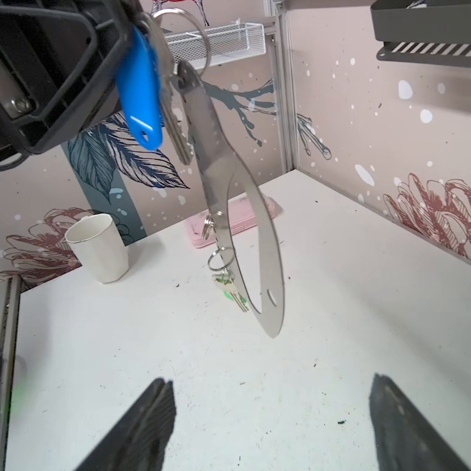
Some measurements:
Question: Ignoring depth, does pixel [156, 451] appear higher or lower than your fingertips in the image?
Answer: In the image, pixel [156, 451] appears lower than the fingertips.

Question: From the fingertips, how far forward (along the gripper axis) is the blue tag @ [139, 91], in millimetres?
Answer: Something like 64 millimetres.

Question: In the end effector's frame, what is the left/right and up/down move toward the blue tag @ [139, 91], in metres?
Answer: In the gripper's own frame, pointing the fingers straight at the blue tag @ [139, 91] calls for a shift of 0.053 metres to the left and 0.076 metres up.

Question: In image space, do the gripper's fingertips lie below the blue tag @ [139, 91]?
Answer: Yes.

